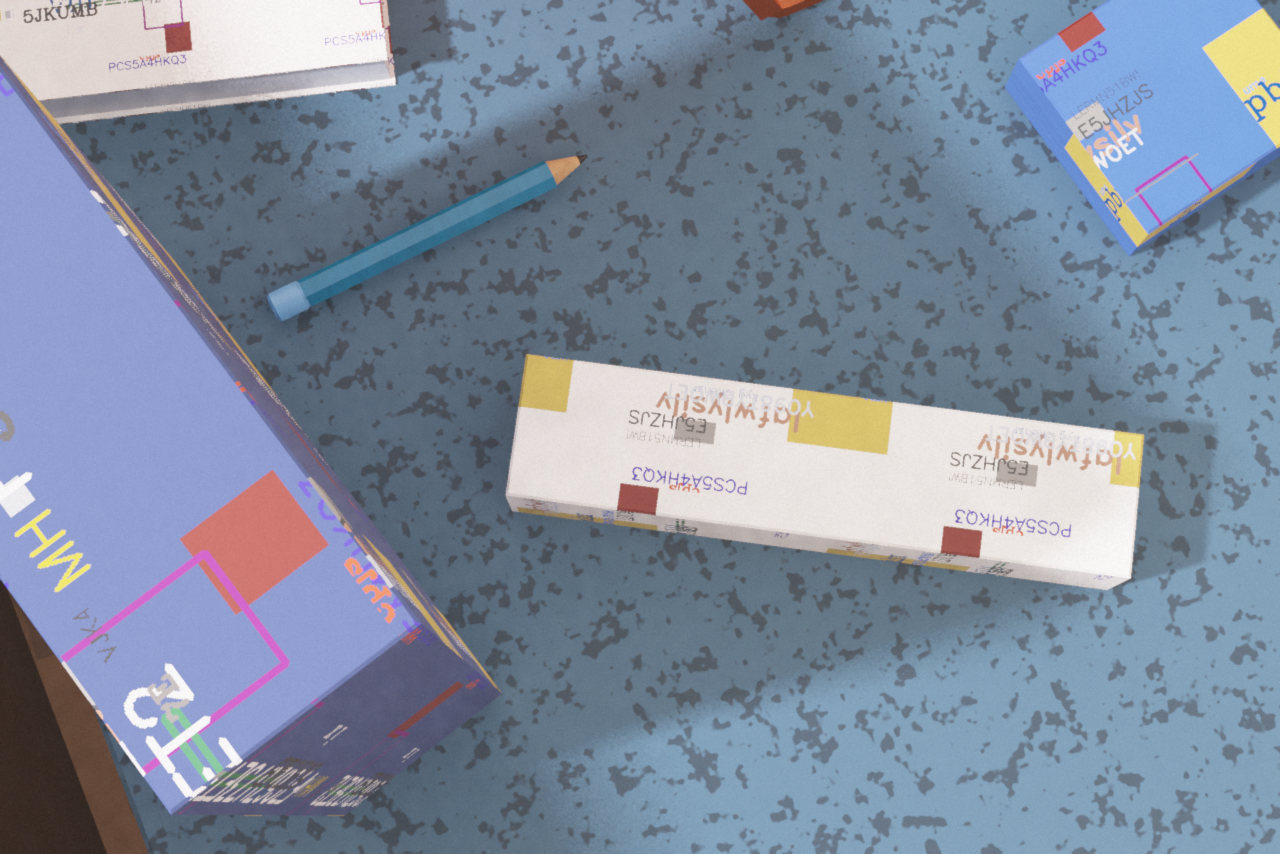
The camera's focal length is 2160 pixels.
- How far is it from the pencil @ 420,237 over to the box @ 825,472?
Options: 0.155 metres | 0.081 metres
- 0.155 metres
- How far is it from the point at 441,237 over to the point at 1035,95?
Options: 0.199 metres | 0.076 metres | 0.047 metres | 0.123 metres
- 0.199 metres
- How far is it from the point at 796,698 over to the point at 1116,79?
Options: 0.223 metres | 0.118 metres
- 0.223 metres
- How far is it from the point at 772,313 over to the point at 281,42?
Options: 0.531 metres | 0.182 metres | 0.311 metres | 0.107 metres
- 0.182 metres
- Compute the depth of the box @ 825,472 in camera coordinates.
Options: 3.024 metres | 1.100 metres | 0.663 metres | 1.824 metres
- 0.663 metres
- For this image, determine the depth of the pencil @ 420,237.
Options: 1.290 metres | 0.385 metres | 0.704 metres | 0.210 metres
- 0.704 metres
